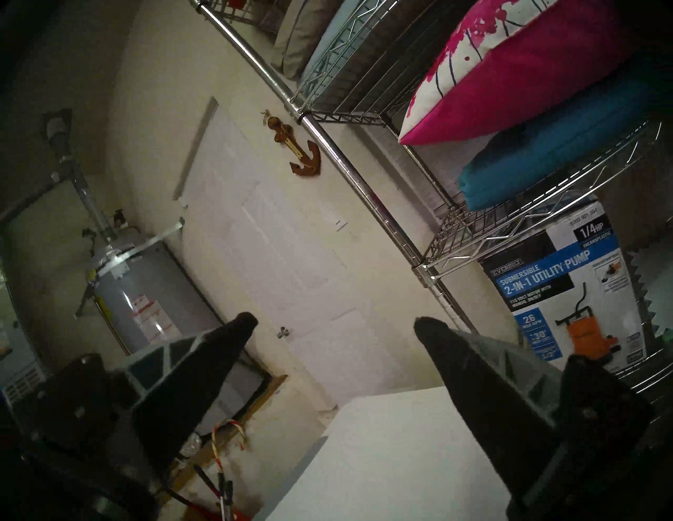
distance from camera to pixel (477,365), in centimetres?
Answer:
Close to 7.3 cm.
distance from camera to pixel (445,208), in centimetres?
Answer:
Close to 84.4 cm.
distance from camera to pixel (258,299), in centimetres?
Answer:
Close to 163.3 cm.
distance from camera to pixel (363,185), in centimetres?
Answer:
Close to 41.8 cm.
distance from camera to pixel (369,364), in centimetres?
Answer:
Close to 134.5 cm.
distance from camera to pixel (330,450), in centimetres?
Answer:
Close to 46.2 cm.
